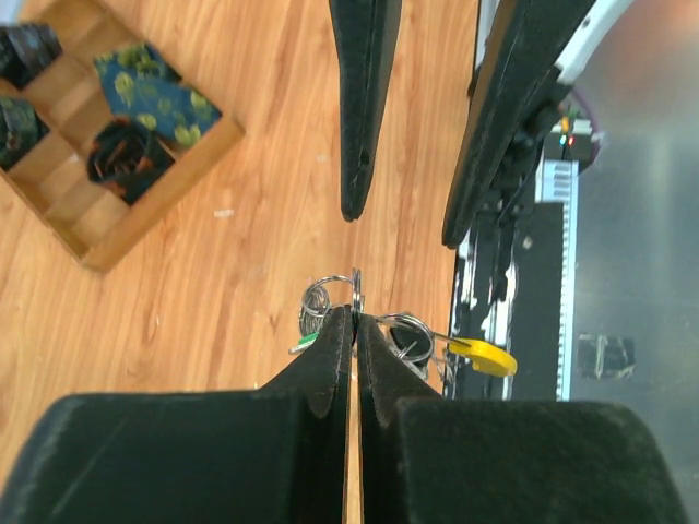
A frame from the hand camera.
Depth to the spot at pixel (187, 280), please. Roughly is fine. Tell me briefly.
Somewhere near 54 cm.
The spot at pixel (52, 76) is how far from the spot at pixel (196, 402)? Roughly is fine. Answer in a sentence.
The distance is about 74 cm.
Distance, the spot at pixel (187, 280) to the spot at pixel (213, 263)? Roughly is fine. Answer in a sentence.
They're about 4 cm apart.
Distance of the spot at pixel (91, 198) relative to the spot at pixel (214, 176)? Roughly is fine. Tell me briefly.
Roughly 17 cm in a straight line.
